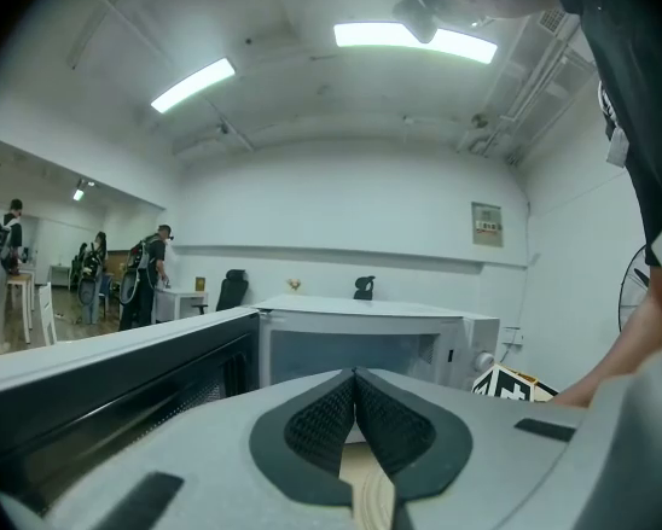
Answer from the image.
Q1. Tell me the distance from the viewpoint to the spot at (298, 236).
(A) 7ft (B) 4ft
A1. (A) 7ft

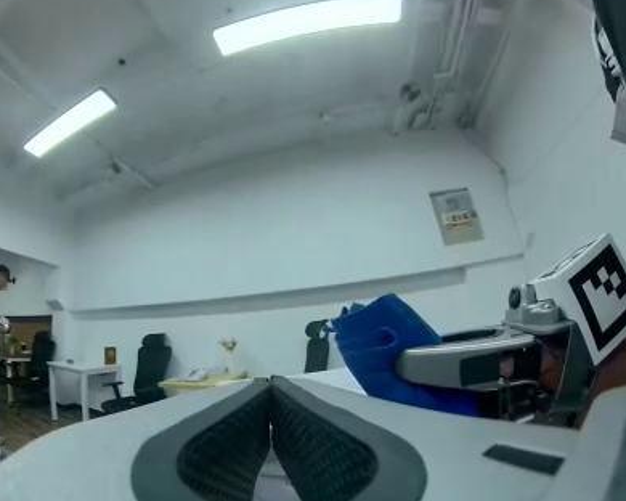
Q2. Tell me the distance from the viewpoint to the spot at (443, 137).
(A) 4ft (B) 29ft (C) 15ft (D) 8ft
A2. (D) 8ft

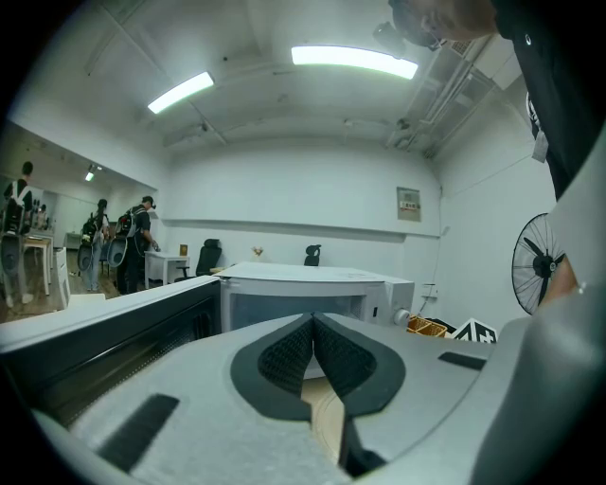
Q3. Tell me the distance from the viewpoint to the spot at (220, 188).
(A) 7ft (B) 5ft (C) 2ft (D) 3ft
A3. (A) 7ft

